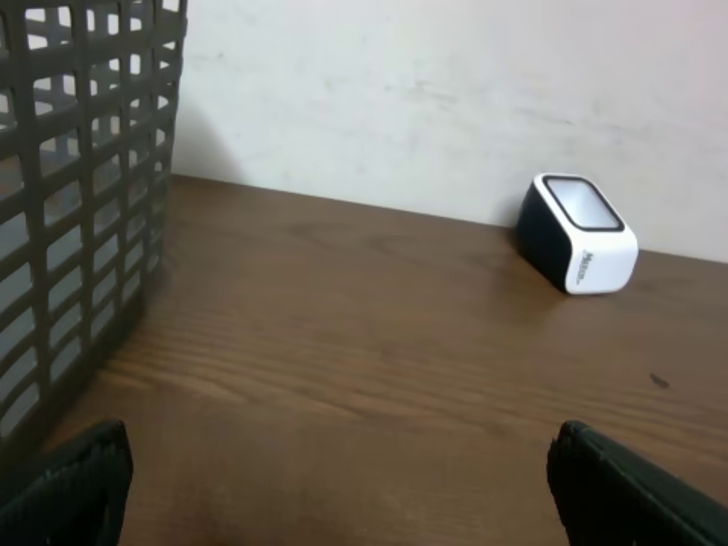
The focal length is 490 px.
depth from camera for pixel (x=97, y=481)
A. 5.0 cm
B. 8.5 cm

B

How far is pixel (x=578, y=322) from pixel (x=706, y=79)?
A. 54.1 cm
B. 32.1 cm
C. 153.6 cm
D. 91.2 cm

B

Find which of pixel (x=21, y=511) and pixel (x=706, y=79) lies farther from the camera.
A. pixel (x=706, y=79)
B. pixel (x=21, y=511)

A

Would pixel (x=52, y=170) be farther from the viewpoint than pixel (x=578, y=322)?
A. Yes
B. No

B

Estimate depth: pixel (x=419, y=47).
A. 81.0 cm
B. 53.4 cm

B

